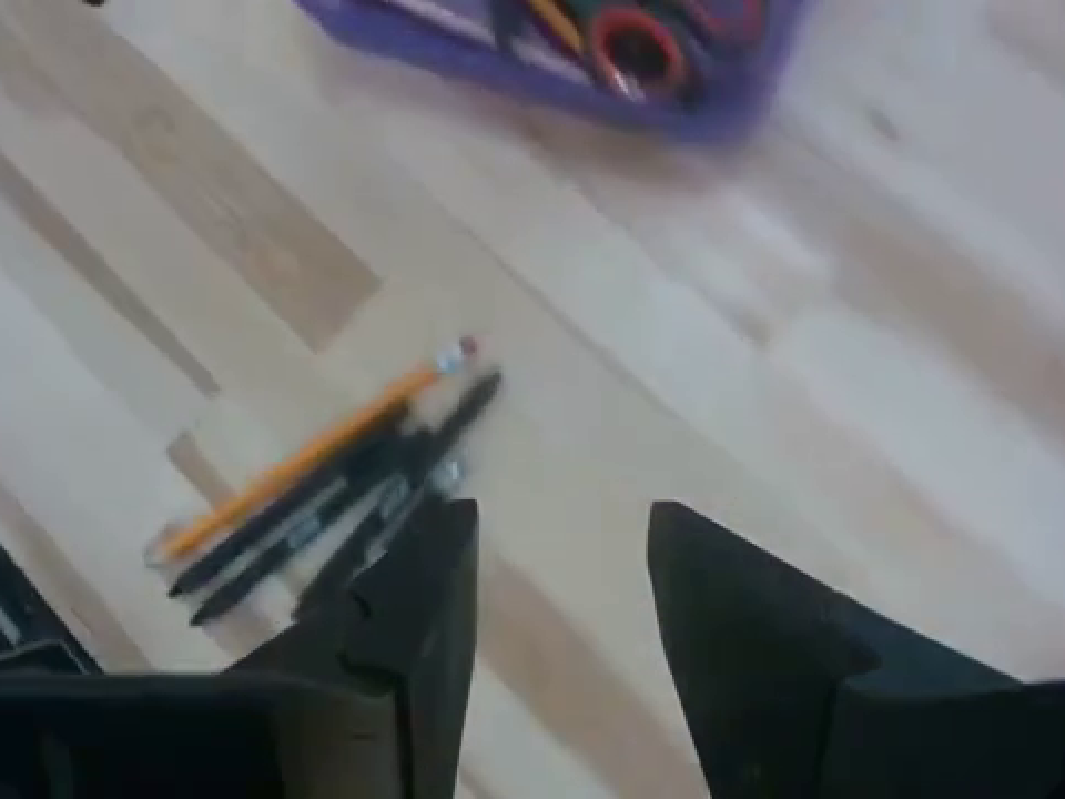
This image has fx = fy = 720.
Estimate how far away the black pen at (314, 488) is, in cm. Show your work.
Actual size ≈ 14.0 cm
Edge pixels: (174, 596), (403, 421)
Apparent size = √((403 - 174)² + (596 - 421)²) = 288 px
Depth = focal length · actual size / apparent size = 720 · 14.0 / 288 = 35.0 cm
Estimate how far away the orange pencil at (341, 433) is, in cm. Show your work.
Actual size ≈ 18.5 cm
Edge pixels: (159, 559), (475, 341)
Apparent size = √((475 - 159)² + (559 - 341)²) = 384 px
Depth = focal length · actual size / apparent size = 720 · 18.5 / 384 = 34.7 cm
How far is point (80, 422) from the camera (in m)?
0.36
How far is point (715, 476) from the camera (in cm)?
29.8
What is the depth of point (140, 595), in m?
0.35
